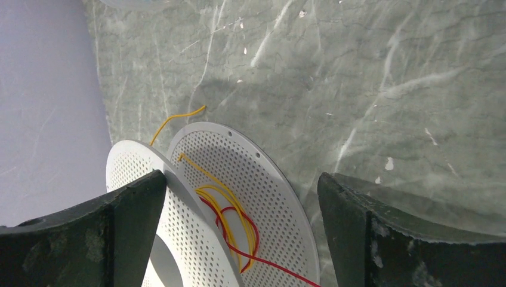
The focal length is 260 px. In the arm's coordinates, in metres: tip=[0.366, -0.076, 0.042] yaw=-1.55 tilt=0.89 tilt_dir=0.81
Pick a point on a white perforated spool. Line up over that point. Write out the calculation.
White perforated spool: at (218, 149)
Going straight down, the gripper lands at: (279, 159)
Error right in the picture ~ -0.062 m
Error up in the picture ~ -0.008 m, ignoring height (the point only appears above the landing spot because of the viewpoint)
Picture right, in the arm's axes = (cos(yaw), sin(yaw)) = (cos(-1.55), sin(-1.55)) = (0.021, -1.000)
Picture up, in the arm's axes = (-sin(yaw), cos(yaw)) = (1.000, 0.021)
Move = error right * picture right + error up * picture up = -0.062 * (0.021, -1.000) + (-0.008) * (1.000, 0.021) = (-0.009, 0.062) m
Goal = tip + move = (0.366, -0.076) + (-0.009, 0.062) = (0.357, -0.014) m
Length of the move = sqrt((-0.009)**2 + 0.062**2) = 0.063 m
Lined up before moving (within 0.02 m)? 0.063 >= 0.02, so no
